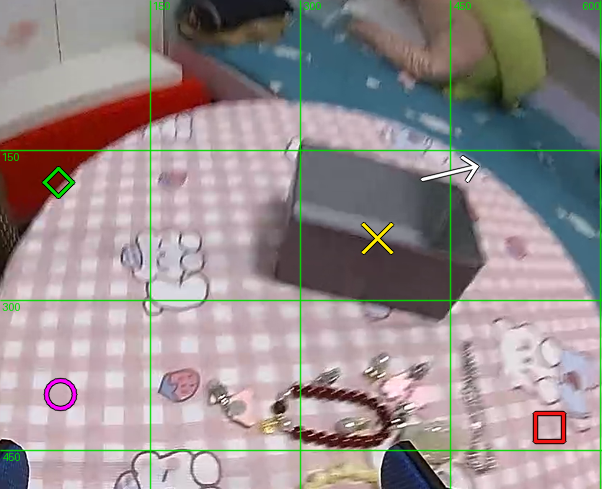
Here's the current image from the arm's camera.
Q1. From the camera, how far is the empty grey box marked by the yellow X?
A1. 28.4 cm

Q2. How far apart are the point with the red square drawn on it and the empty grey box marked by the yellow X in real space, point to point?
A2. 20.8 cm

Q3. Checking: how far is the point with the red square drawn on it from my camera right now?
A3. 29.3 cm

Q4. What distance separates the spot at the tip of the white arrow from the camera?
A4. 51.9 cm

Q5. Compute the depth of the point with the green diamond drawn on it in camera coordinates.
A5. 106.7 cm

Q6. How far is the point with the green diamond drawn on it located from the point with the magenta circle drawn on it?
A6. 101.6 cm

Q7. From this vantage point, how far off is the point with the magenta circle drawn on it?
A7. 22.7 cm

